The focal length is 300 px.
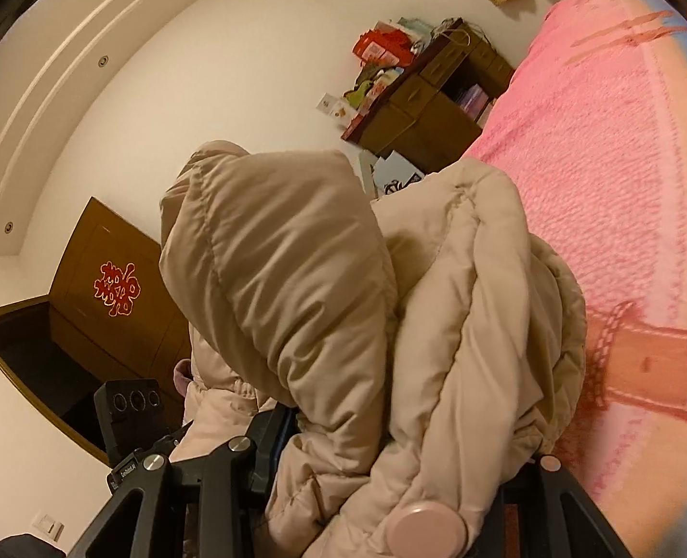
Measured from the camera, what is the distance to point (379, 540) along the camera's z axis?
44 millimetres

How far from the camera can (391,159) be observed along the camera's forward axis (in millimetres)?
1532

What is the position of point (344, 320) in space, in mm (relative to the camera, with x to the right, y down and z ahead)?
(0, 10, 69)

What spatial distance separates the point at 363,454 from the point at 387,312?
3.6 centimetres

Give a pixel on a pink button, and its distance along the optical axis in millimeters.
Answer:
[428,536], 41 millimeters

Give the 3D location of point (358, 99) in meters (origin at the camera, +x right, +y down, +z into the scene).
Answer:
(0.071, -0.982, 1.397)

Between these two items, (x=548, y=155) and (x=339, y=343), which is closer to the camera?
(x=339, y=343)

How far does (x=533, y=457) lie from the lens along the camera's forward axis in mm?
62

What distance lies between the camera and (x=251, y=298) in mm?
71

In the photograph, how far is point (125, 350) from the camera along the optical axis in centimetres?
142.3

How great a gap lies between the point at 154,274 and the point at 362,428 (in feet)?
5.854

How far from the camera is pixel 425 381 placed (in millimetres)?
60

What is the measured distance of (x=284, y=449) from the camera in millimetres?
71

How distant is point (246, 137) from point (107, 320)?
1372 millimetres

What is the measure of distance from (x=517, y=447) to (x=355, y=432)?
43 mm

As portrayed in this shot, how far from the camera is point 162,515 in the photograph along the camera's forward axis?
0.146ft

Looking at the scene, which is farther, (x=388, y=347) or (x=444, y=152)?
(x=444, y=152)

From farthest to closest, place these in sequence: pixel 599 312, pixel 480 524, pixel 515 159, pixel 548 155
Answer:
pixel 515 159
pixel 548 155
pixel 599 312
pixel 480 524
